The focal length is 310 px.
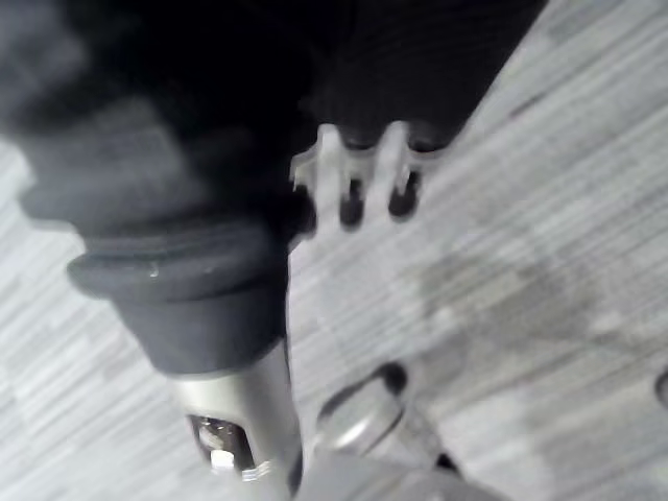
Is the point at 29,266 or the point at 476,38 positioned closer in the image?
the point at 476,38

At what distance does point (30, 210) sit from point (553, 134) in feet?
2.13

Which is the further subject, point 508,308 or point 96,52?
point 508,308

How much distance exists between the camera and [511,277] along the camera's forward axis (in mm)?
510

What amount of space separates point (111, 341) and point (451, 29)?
0.91 m

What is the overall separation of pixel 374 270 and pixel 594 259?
0.34m

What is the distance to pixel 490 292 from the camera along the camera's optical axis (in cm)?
51.6

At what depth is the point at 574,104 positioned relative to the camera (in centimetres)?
50.5

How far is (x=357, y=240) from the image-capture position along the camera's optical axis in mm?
588

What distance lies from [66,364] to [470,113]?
1.04 metres

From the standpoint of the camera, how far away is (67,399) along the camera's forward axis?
787mm

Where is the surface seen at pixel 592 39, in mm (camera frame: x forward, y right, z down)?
(506, 435, -364)

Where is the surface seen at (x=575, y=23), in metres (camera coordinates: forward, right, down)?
(0.516, 0.416, -0.397)

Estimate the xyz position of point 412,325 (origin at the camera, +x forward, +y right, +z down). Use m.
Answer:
(0.544, 0.150, 0.109)

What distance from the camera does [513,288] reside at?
0.51m

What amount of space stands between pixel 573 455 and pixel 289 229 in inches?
24.92

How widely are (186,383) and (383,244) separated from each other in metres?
0.53

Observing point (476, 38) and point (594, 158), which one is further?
point (594, 158)

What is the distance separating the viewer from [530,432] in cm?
48.8

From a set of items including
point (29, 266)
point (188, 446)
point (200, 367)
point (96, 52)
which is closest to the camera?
point (96, 52)

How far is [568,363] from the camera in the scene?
482 millimetres

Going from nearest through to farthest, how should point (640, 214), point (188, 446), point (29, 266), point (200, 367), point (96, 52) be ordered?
1. point (96, 52)
2. point (200, 367)
3. point (640, 214)
4. point (188, 446)
5. point (29, 266)

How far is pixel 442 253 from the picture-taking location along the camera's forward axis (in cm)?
54.3
